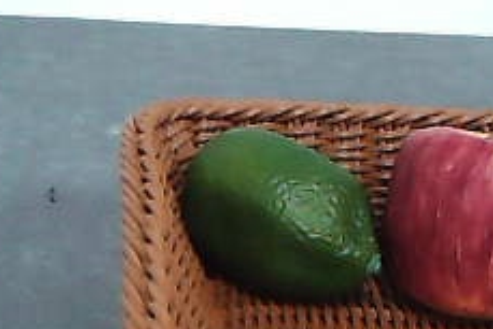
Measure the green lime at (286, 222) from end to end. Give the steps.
Physical size ≈ 8.0 cm
Edge pixels: (185, 178), (379, 262)
Size in pixels = sqrt((379 - 185)^2 + (262 - 178)^2) = 211 px
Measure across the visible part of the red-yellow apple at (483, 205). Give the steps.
Physical size ≈ 6.5 cm
Edge pixels: (472, 317), (491, 135)
Size in pixels = sqrt((491 - 472)^2 + (317 - 135)^2) = 183 px
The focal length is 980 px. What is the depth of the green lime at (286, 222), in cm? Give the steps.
Depth = focal length * physical size / size in pixels = 980 * 8.0 / 211 = 37.2 cm
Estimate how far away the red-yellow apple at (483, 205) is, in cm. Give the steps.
Depth = focal length * physical size / size in pixels = 980 * 6.5 / 183 = 34.8 cm
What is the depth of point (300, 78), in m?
0.645
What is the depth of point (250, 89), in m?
0.616
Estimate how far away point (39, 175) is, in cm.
48.8
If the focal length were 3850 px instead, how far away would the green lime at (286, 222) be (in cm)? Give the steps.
Depth = focal length * physical size / size in pixels = 3850 * 8.0 / 211 = 146.0 cm
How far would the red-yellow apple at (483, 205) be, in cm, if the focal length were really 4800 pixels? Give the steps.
Depth = focal length * physical size / size in pixels = 4800 * 6.5 / 183 = 170.5 cm
